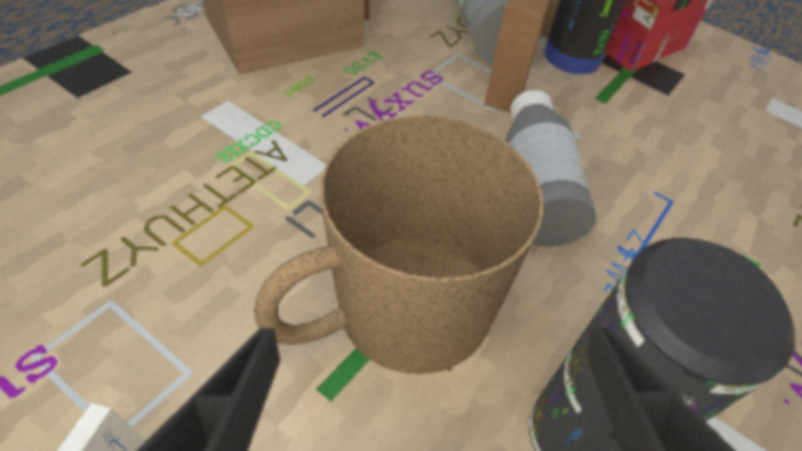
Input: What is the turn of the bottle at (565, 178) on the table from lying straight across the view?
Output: Approximately 90 deg
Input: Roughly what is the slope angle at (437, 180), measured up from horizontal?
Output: Approximately 88 deg
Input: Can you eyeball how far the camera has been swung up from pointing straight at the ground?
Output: Approximately 39 deg
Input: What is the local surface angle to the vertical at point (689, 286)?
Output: Approximately 90 deg
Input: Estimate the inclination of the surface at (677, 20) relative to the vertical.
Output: Approximately 0 deg
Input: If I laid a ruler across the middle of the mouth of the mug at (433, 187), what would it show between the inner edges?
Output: Approximately 3.7 in
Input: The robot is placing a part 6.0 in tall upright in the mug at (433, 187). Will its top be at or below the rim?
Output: No
